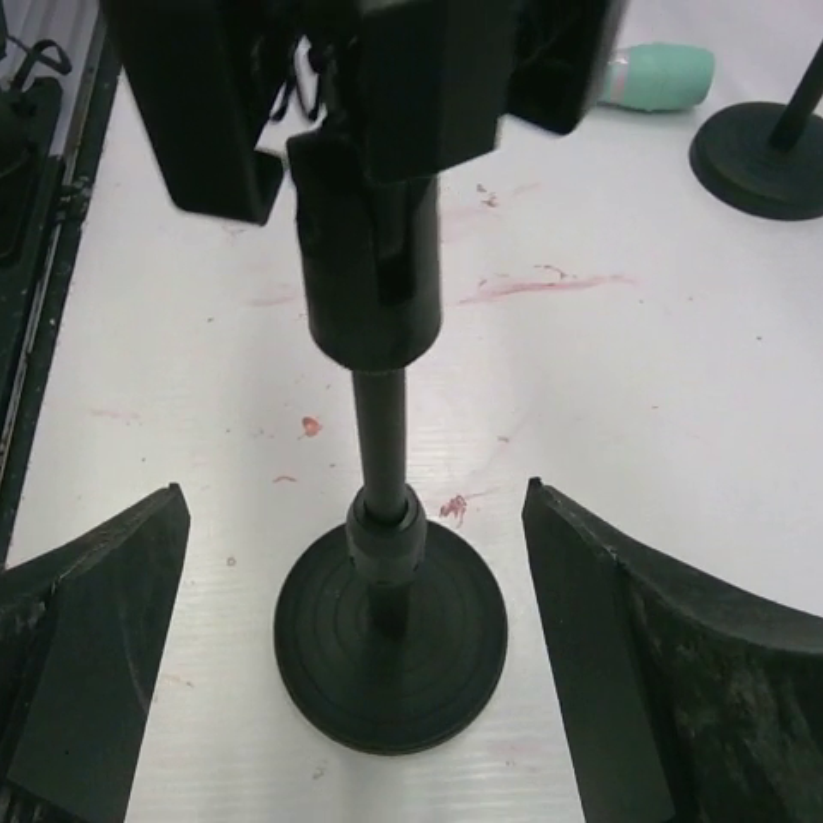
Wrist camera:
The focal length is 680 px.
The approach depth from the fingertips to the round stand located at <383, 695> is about 0.6 inches.
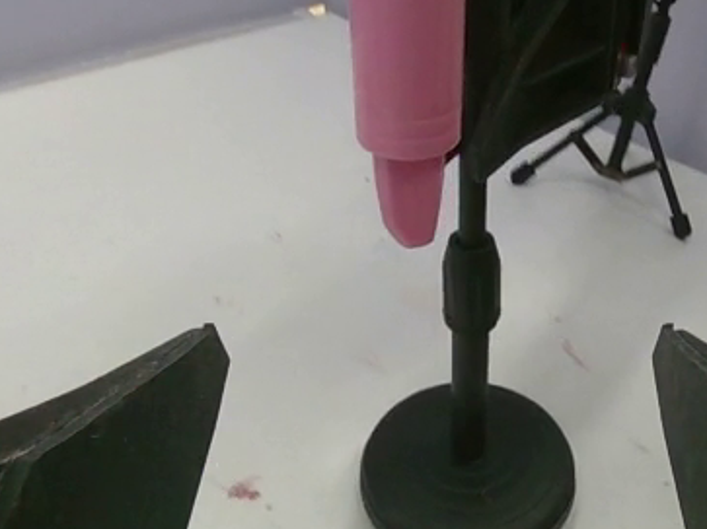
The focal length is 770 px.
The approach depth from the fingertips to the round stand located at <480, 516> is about 2.1 inches.
